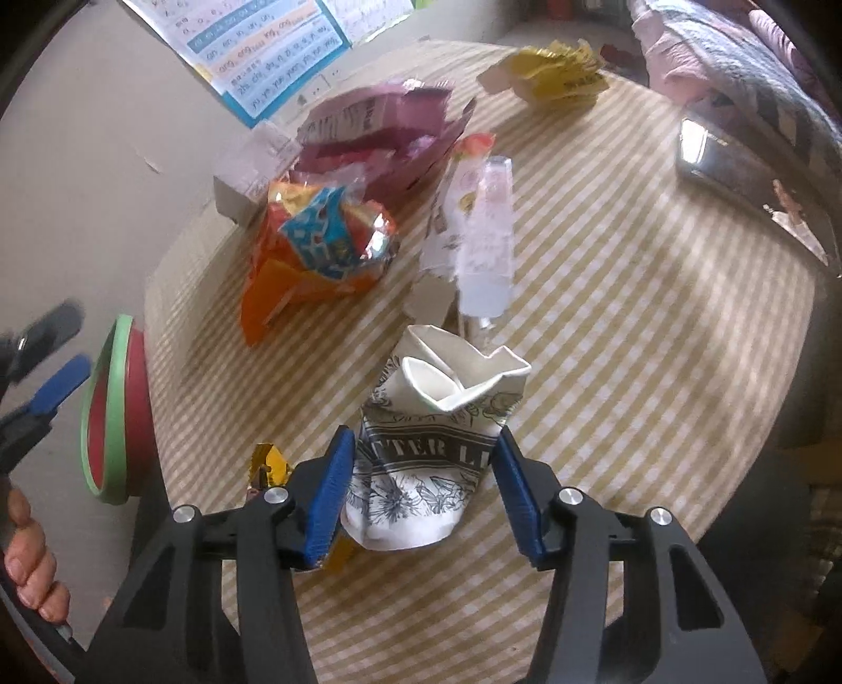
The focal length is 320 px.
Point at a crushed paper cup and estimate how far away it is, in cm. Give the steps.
Position in the image: (421, 473)
Edges: (361, 411), (484, 471)
Apparent size = √((484 − 361)² + (471 − 411)²) = 137 px
Real size ≈ 5.0 cm
Distance = focal length × real size / apparent size = 320 × 5.0 / 137 = 11.7 cm
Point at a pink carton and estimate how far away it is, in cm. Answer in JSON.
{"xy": [378, 137], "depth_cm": 16.1}
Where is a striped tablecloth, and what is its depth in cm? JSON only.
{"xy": [631, 314], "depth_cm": 12.6}
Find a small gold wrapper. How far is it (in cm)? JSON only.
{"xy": [268, 458], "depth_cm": 13.7}
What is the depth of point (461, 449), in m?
0.112
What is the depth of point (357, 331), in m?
0.173
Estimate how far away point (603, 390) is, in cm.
12.3
